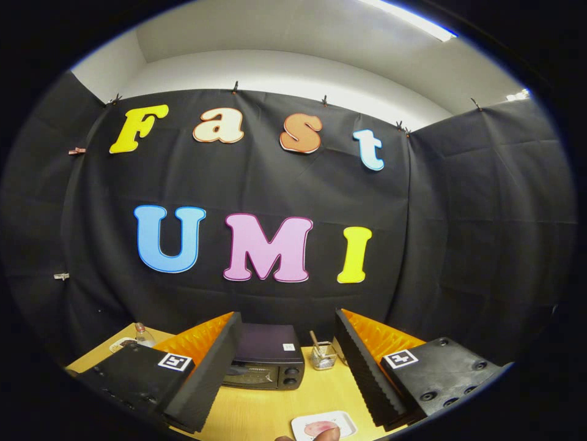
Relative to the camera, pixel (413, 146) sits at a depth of 0.92 metres.
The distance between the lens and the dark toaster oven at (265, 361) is 0.37 metres.
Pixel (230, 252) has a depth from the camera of 0.72 metres.
